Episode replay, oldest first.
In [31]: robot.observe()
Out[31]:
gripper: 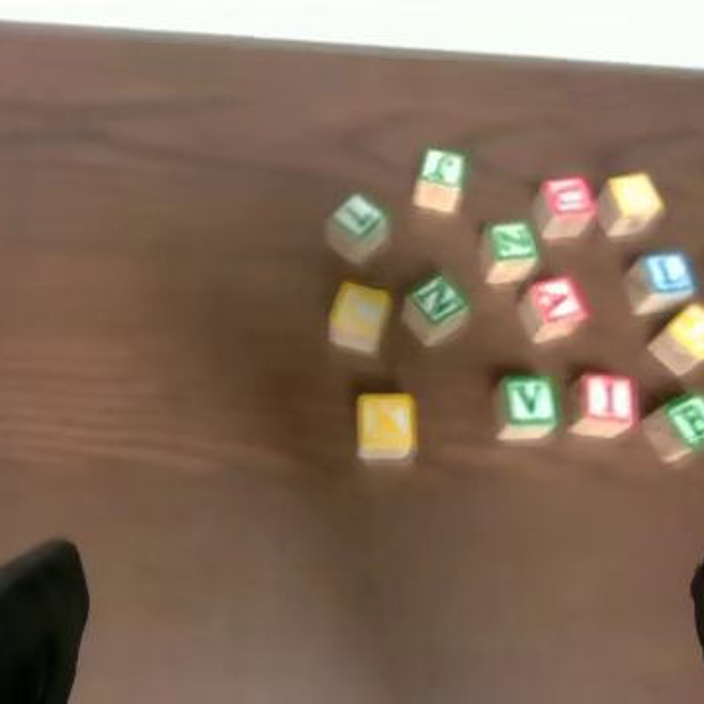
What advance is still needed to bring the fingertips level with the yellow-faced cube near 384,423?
Around 9.3in.

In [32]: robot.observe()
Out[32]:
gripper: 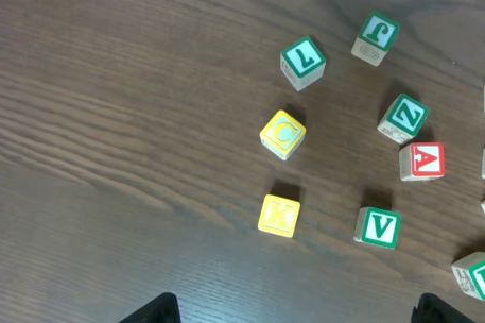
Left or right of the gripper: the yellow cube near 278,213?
Left.

